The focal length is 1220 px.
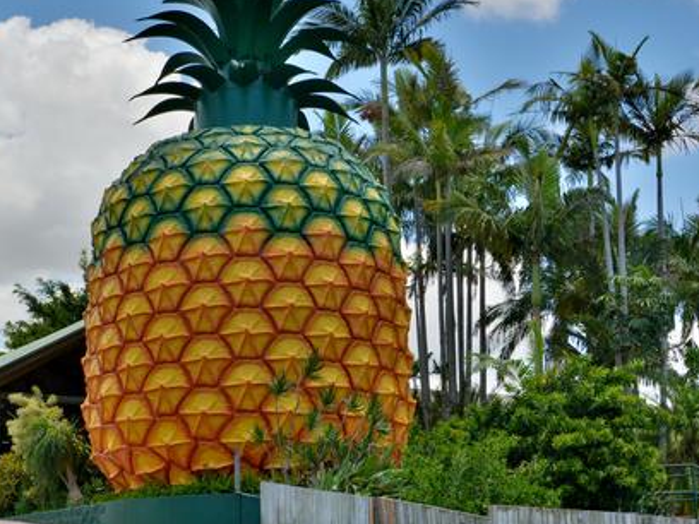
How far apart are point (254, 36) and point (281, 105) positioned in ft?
5.08

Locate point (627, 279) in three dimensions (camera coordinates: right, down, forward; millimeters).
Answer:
(7742, 498, 34668)

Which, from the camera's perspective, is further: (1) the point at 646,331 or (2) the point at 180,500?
(1) the point at 646,331

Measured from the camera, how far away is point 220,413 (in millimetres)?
21469

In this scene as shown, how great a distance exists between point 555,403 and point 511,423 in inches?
43.0

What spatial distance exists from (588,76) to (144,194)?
20.1 meters

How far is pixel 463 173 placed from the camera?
37449mm

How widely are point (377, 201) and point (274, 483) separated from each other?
291 inches

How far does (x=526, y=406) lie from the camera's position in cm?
2636

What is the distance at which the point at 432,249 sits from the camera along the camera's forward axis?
43.7 meters

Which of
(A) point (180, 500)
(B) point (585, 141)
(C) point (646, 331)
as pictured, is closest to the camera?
(A) point (180, 500)

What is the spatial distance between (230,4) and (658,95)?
20.2m

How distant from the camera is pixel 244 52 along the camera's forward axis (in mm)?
24249

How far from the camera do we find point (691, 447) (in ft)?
104

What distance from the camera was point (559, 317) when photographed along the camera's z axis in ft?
147

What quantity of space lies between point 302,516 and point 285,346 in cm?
520

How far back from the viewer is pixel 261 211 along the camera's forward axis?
22.3m

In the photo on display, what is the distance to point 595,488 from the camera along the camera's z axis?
2501 centimetres

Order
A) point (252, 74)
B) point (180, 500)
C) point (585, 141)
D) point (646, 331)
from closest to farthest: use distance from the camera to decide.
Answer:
point (180, 500), point (252, 74), point (646, 331), point (585, 141)

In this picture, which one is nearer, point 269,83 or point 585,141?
point 269,83

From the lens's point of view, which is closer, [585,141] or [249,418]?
[249,418]

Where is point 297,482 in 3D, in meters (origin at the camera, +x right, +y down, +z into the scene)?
(-0.87, 3.65, 20.29)

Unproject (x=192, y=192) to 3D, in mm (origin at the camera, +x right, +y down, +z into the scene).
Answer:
(-2899, -1285, 22469)
